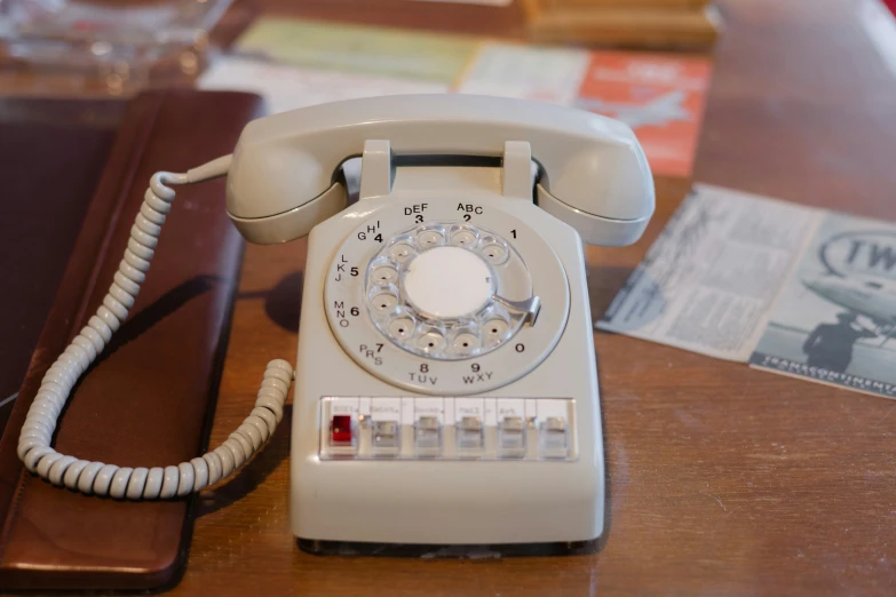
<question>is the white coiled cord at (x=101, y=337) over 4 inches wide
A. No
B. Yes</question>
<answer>B</answer>
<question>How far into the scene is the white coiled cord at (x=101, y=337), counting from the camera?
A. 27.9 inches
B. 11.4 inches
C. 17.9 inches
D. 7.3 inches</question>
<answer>A</answer>
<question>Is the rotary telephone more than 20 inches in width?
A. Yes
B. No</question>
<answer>B</answer>
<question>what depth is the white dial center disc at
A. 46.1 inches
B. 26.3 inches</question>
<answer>B</answer>
